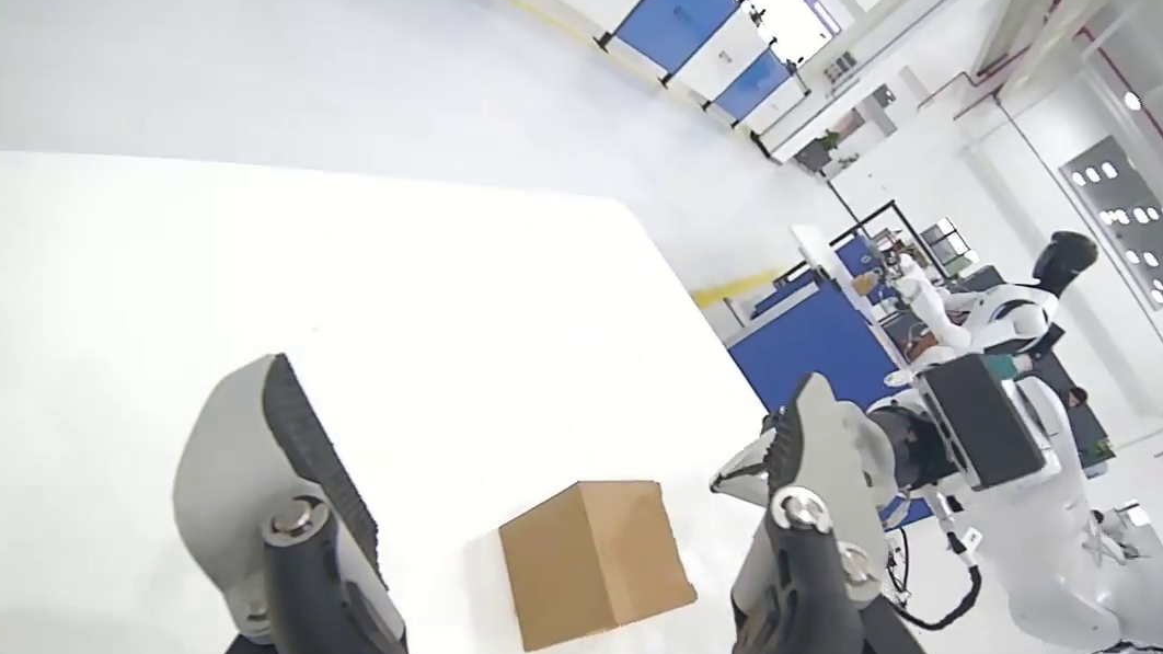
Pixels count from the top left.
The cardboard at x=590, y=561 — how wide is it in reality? ~10.8 centimeters
